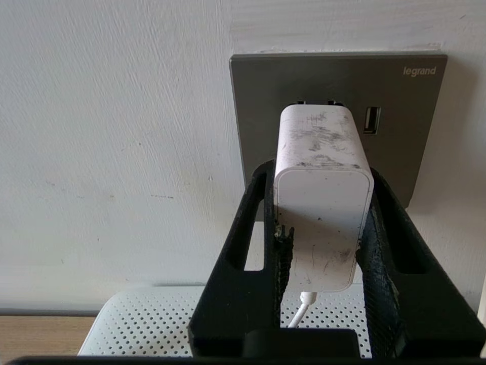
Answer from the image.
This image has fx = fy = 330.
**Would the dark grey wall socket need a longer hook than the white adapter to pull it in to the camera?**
yes

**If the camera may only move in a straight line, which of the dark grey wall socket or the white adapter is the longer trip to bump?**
the dark grey wall socket

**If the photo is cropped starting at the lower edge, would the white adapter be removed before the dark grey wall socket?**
yes

